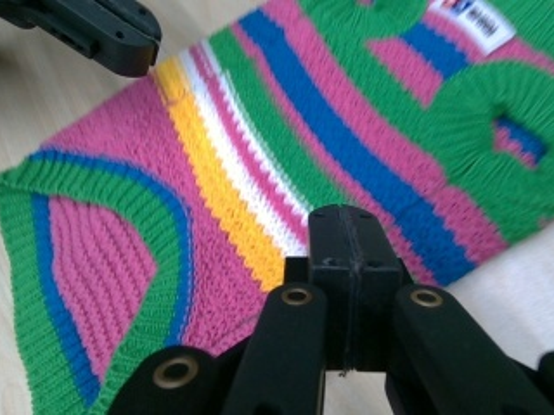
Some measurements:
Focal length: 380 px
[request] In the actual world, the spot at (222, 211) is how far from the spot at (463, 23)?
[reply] About 0.129 m
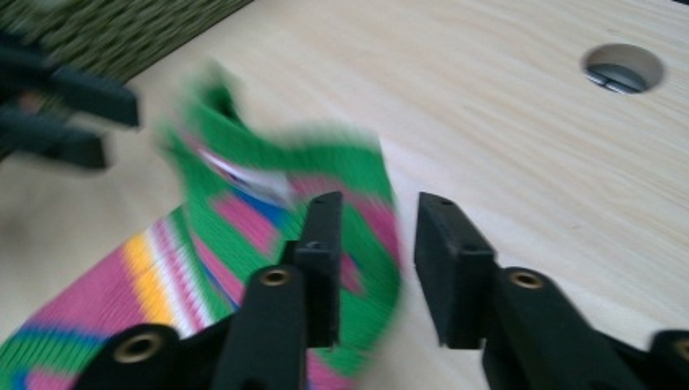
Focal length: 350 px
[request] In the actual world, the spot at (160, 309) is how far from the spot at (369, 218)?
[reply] About 0.131 m
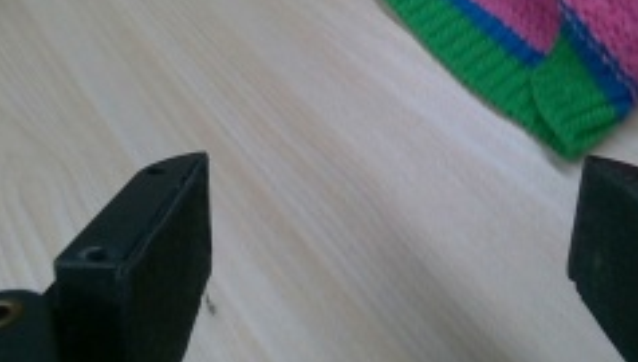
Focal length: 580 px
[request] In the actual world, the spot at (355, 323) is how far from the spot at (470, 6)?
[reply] About 0.109 m
